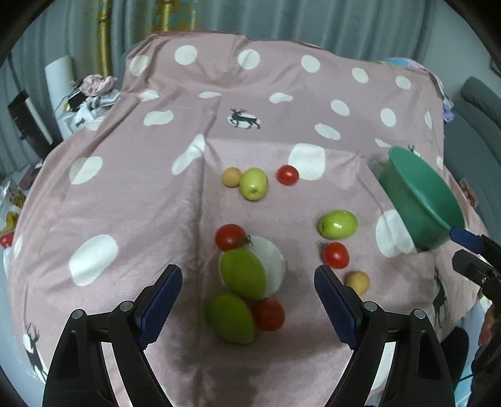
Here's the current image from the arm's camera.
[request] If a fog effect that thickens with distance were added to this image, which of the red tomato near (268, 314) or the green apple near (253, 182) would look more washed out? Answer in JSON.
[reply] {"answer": "the green apple"}
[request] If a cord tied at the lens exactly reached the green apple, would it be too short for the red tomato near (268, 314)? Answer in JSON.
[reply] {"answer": "no"}
